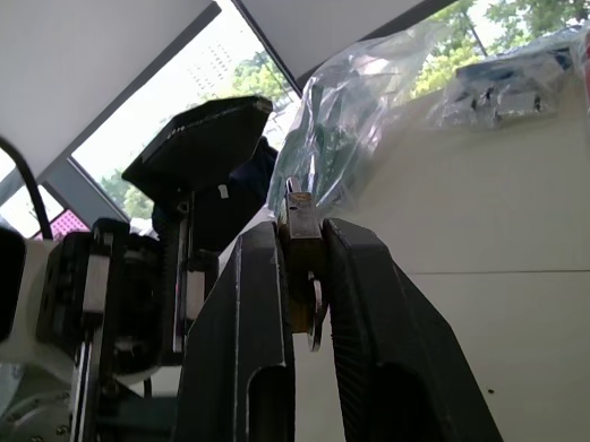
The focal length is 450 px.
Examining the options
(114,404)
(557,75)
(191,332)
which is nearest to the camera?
(191,332)

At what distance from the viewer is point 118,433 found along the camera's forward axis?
12.7 cm

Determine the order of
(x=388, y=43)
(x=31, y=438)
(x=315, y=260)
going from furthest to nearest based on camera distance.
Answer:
(x=388, y=43) → (x=31, y=438) → (x=315, y=260)

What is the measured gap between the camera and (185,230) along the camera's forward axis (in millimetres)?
168

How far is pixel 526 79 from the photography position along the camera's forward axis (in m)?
0.442

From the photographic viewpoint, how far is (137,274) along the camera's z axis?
160 mm

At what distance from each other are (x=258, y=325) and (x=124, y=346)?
0.347 feet

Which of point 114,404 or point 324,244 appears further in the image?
point 114,404

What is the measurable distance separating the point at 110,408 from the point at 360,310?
10.3 cm

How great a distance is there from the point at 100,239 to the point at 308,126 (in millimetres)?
477

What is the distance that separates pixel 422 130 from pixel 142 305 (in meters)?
0.485

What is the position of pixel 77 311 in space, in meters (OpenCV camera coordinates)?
(-0.070, 0.029, 0.138)

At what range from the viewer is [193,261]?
0.167 meters

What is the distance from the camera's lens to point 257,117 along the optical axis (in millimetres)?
142

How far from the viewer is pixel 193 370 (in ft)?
0.201

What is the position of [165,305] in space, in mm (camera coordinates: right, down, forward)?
(-47, 31, 158)

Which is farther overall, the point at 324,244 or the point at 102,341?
the point at 102,341

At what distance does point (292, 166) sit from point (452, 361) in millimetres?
561

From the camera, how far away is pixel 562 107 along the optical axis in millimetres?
414

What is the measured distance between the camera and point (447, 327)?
0.069 metres

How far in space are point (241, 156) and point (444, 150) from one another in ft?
1.323

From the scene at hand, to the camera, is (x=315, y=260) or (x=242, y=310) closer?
(x=242, y=310)

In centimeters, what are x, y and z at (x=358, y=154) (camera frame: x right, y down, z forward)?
(7.9, -8.4, 56.6)
